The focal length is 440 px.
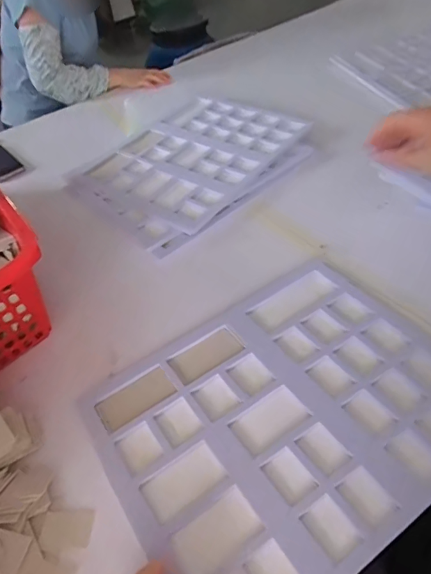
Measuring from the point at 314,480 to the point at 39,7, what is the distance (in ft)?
4.06

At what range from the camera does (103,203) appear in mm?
883

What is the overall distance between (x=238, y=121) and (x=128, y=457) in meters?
0.77

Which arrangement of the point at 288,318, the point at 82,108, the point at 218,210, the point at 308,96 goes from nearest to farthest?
1. the point at 288,318
2. the point at 218,210
3. the point at 82,108
4. the point at 308,96

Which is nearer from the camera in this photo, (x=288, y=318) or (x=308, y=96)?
(x=288, y=318)

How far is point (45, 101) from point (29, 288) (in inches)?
34.40

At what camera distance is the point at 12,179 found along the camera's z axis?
1026mm

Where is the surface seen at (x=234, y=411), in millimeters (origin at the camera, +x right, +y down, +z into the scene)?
(23, 154, 547)

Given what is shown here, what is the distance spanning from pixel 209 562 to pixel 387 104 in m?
1.02

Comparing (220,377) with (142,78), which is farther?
(142,78)

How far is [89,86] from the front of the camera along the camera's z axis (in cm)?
123.4

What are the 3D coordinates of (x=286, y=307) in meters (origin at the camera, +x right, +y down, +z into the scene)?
(0.104, 0.031, 0.653)

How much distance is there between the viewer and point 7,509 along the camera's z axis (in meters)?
0.48

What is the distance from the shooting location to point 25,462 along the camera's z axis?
0.54 meters

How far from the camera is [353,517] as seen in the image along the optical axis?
1.481 ft

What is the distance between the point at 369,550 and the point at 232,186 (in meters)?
0.63

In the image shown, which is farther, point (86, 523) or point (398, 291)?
point (398, 291)

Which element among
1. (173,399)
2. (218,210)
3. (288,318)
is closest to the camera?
(173,399)

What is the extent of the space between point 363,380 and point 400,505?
0.15m

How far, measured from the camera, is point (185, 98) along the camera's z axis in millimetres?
1236

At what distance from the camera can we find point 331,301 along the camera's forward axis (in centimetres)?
65.5

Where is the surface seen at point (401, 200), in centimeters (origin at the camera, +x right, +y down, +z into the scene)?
(31.7, -14.8, 75.6)

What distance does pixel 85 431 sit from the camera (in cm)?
55.2
